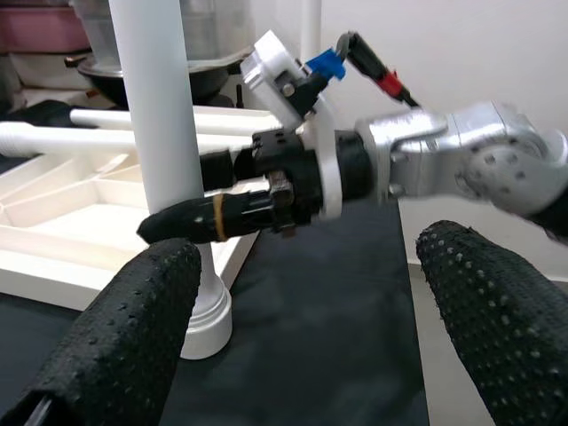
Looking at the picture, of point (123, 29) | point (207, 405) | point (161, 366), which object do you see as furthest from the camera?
point (207, 405)

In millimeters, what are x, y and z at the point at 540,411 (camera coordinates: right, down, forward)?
(45, 34, 63)

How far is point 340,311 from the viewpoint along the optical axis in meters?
0.335

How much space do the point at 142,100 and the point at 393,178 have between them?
161 millimetres

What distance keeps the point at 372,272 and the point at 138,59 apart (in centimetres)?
29.5

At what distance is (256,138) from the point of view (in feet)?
0.842

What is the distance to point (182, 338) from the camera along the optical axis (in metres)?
0.084

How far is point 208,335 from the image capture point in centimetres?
27.9

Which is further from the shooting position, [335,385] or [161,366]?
[335,385]

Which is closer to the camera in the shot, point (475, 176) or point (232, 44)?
point (475, 176)

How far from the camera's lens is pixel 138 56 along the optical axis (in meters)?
0.185

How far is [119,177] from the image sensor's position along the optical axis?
0.464 m

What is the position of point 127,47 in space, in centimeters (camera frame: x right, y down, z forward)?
(-8.2, -8.8, 18.5)

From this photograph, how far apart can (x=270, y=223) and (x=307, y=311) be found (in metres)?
0.134

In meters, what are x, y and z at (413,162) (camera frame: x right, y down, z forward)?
(0.081, -0.034, 0.227)

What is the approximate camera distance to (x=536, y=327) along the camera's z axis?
2.45 inches

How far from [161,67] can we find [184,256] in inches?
5.58

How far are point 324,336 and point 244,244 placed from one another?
128mm

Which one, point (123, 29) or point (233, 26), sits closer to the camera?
point (123, 29)

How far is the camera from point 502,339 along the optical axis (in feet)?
0.225

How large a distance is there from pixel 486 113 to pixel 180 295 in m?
0.224

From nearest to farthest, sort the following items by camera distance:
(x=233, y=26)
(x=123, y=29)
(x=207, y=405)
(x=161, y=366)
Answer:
1. (x=161, y=366)
2. (x=123, y=29)
3. (x=207, y=405)
4. (x=233, y=26)

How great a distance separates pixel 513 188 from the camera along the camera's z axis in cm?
21.9
